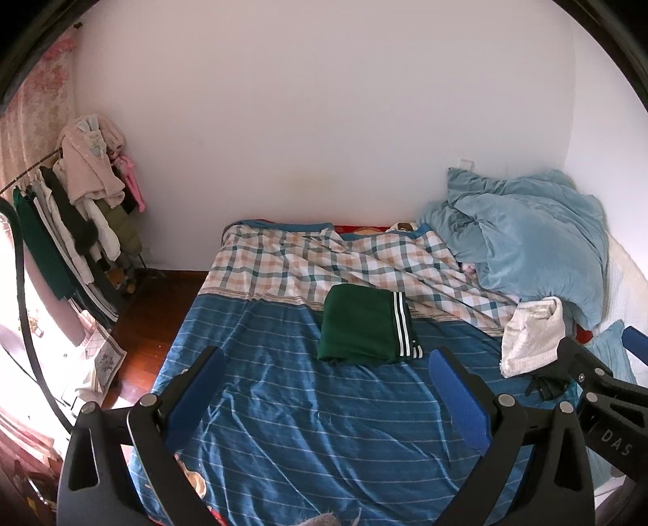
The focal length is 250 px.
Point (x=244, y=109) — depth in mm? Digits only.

913

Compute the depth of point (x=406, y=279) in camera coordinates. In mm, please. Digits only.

945

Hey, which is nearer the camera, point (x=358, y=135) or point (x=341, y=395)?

point (x=341, y=395)

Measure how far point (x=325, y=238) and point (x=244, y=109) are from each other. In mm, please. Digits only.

765

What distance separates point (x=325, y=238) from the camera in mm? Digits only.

1191

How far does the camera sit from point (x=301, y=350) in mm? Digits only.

769

